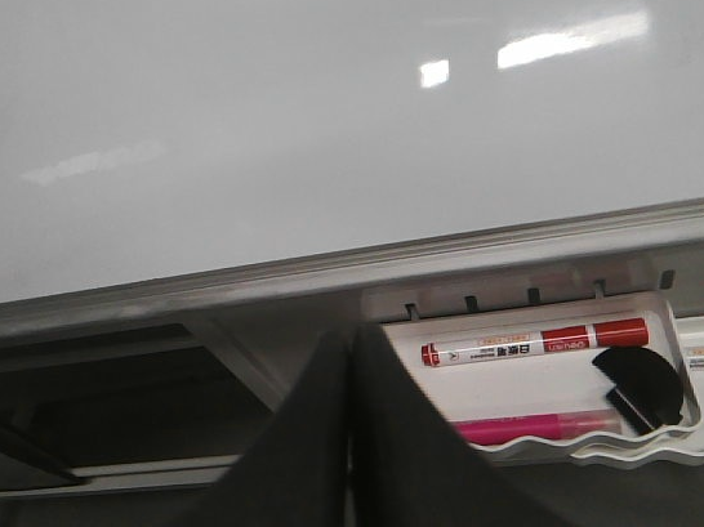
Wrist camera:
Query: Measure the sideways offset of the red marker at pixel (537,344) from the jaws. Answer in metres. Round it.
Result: 0.13m right
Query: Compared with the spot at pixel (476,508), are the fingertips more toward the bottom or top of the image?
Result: top
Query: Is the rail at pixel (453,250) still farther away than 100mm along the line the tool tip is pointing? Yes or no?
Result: yes
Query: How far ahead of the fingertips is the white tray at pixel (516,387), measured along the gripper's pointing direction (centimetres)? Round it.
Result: 25cm
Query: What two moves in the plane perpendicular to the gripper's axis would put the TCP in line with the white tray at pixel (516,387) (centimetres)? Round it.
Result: 11cm right; 19cm down
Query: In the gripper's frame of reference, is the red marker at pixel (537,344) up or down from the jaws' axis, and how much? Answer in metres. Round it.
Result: 0.16m down
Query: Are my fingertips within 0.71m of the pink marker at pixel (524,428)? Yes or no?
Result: yes
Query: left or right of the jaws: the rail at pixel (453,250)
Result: right
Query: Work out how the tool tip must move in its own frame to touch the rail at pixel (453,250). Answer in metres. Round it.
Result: 0.05m right; 0.05m down; 0.17m forward
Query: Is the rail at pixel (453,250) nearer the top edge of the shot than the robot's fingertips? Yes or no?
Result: yes
